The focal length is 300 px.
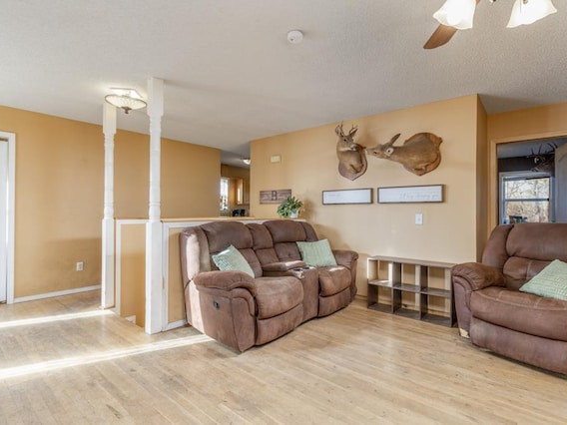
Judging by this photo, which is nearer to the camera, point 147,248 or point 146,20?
point 146,20

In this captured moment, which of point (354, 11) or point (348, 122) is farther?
point (348, 122)

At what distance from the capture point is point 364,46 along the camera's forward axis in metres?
2.35

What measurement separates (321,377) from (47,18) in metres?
3.11

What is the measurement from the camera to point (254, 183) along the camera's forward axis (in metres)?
5.57

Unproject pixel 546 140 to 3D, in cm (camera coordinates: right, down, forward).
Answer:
(325, -89, 371)

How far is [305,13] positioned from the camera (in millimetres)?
1984

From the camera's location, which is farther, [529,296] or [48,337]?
[48,337]

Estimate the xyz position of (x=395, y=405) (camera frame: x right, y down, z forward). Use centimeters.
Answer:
(69, 118, 185)

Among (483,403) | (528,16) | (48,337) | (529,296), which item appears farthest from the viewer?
(48,337)

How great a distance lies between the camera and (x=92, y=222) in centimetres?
461

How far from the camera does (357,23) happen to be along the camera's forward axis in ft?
6.79

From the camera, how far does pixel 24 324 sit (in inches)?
124

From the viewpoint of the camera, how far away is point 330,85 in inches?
122

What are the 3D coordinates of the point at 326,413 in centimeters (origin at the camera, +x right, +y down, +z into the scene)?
(26, 118, 178)

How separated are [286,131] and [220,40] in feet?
8.80

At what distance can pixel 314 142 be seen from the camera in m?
4.69

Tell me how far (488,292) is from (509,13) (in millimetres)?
2076

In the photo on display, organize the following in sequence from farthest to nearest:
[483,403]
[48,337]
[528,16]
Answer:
[48,337] > [483,403] > [528,16]

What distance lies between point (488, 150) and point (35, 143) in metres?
5.99

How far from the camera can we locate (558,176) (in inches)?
168

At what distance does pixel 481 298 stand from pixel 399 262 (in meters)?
1.09

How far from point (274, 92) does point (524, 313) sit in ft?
9.86
